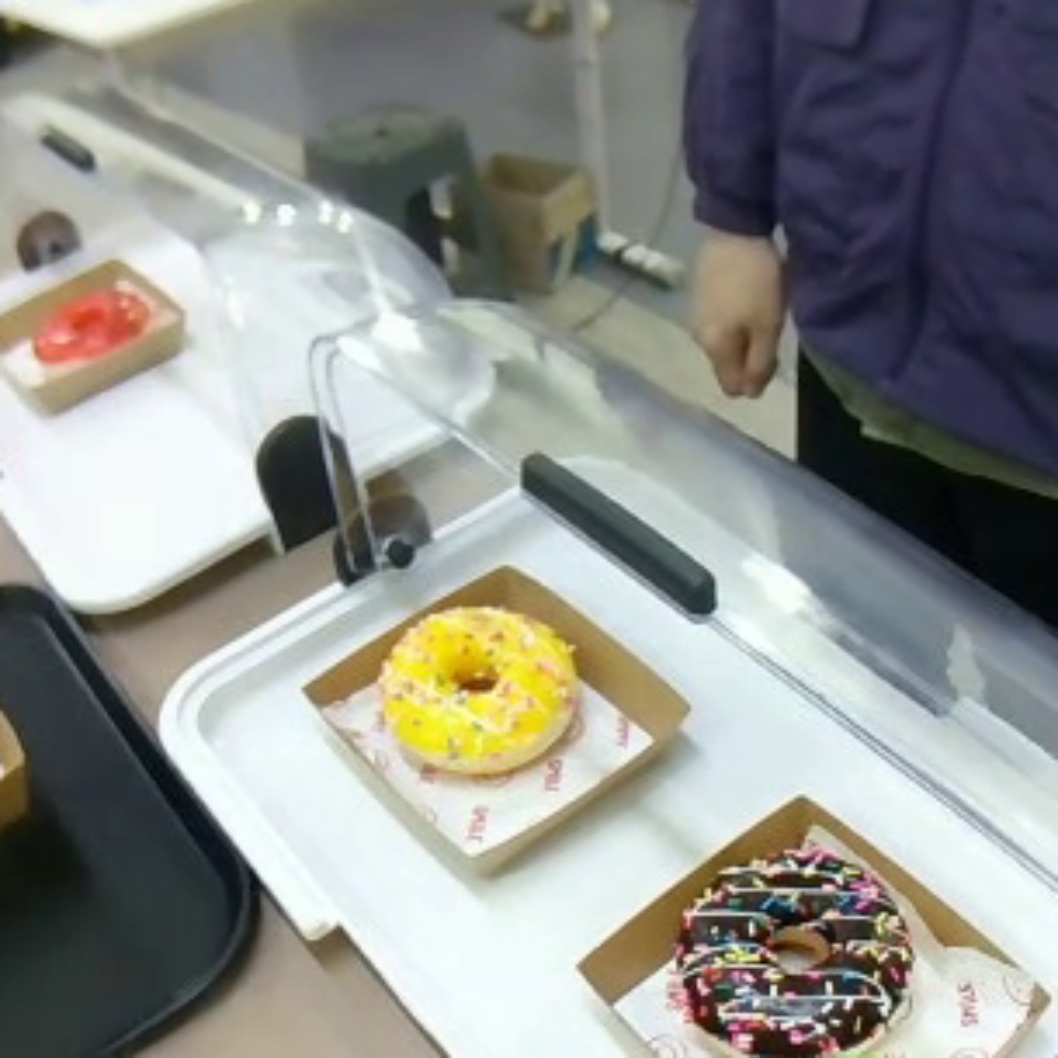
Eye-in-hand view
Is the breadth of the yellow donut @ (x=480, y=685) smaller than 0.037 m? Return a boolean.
False
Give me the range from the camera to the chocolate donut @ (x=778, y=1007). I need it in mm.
460
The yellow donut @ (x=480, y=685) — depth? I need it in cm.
58.1
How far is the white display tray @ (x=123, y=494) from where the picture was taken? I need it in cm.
75.8
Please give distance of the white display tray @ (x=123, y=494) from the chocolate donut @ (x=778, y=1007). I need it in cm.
52.0
